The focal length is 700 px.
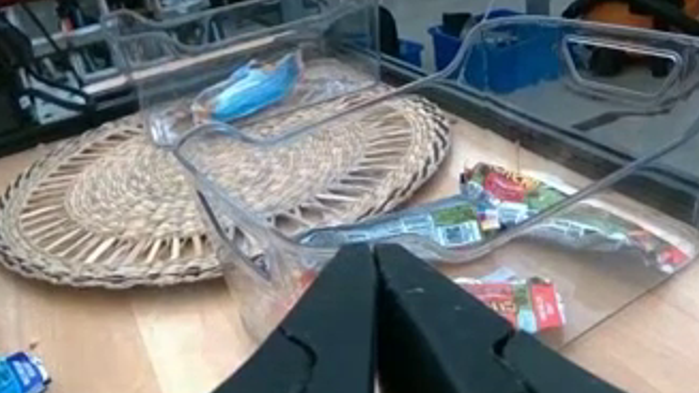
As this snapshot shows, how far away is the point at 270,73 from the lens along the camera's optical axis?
0.673 m

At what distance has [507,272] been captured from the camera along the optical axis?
36.8cm

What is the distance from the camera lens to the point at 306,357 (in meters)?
0.069

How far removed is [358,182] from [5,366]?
0.838 feet

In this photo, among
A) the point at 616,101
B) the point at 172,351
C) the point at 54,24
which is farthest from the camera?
the point at 54,24

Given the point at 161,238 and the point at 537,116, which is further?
the point at 537,116

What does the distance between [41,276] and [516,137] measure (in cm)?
35.1

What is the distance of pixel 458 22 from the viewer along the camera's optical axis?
11.188ft

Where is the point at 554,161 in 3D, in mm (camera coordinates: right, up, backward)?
(141, 25, -489)

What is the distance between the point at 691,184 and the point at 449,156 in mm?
190

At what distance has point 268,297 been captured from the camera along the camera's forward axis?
0.338 m

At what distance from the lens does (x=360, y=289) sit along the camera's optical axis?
87 millimetres

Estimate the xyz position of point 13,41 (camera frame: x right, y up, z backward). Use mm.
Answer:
(-332, 153, -654)

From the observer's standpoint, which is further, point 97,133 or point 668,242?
point 97,133

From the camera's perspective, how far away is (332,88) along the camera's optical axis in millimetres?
691

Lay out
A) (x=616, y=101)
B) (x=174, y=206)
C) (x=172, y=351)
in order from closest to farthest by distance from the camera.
1. (x=172, y=351)
2. (x=616, y=101)
3. (x=174, y=206)

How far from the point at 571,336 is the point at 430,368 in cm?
27.9

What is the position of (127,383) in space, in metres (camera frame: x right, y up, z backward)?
(-0.115, -0.096, -0.355)

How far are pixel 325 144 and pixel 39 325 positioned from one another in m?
0.261

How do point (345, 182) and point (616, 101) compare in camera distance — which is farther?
point (345, 182)

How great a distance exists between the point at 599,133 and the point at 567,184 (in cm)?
4.1

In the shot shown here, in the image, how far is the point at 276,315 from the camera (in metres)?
0.338

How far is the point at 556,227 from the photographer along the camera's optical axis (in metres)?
0.387
